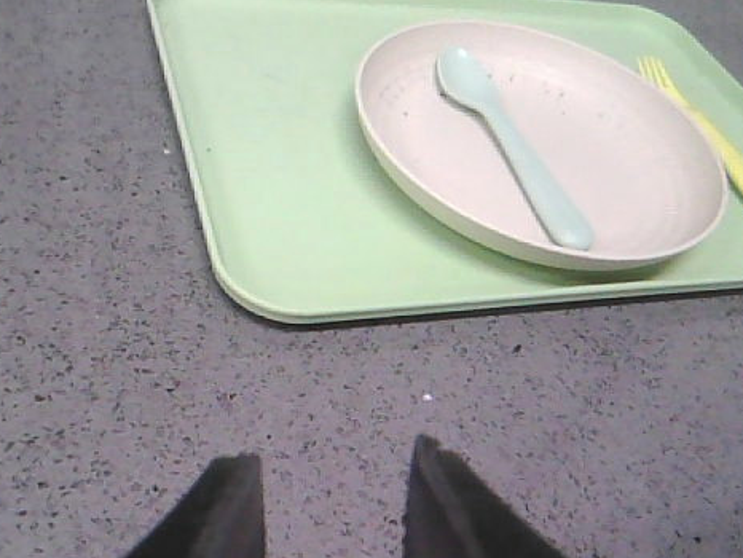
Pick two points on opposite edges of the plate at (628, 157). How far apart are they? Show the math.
Physical size ~ 19.3 cm
Edge pixels: (356, 74), (719, 219)
Size in pixels = sqrt((719 - 356)**2 + (219 - 74)**2) = 391 px
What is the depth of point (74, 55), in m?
0.411
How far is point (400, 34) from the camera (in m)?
0.439
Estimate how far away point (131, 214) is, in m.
0.344
